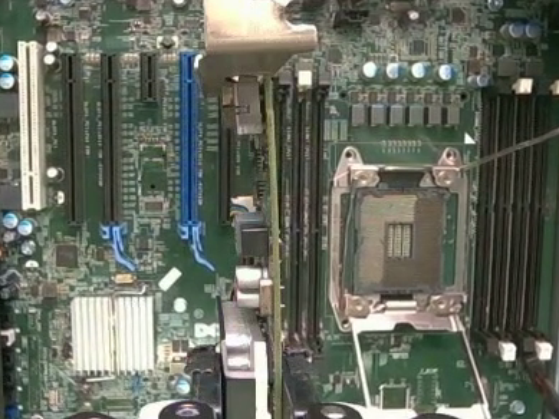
Q: does pixel (462,105) sit further than 160 millimeters away from the lens
A: yes
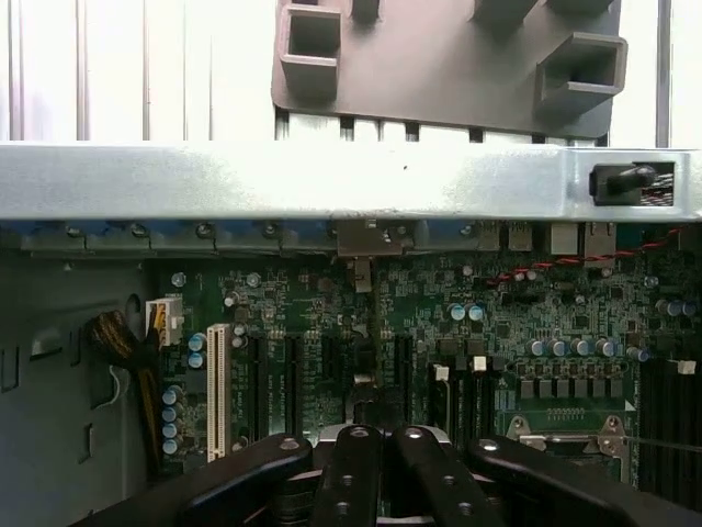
Q: does pixel (179,451) sit further than 500 millimeters away from the lens
A: no
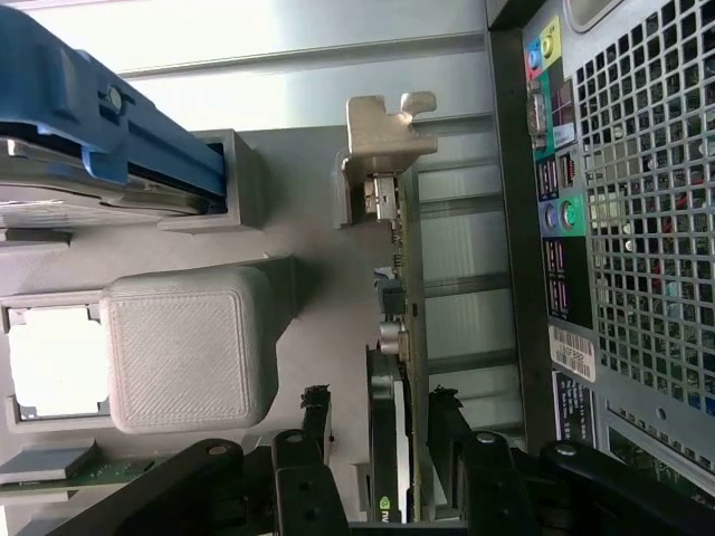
Q: does pixel (644,274) sit further than 66 millimeters away from the lens
A: yes
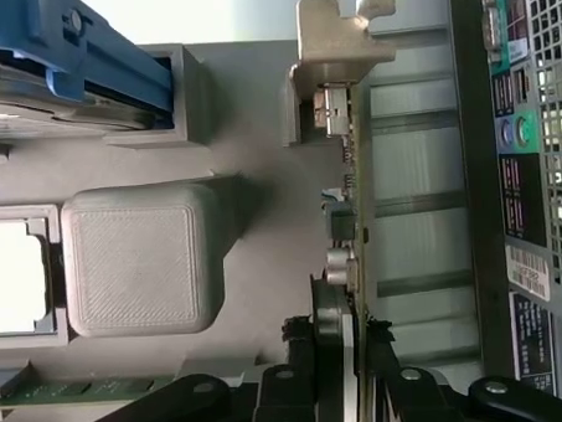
Q: does pixel (3,31) sit further than 100 millimeters away from the lens
A: no
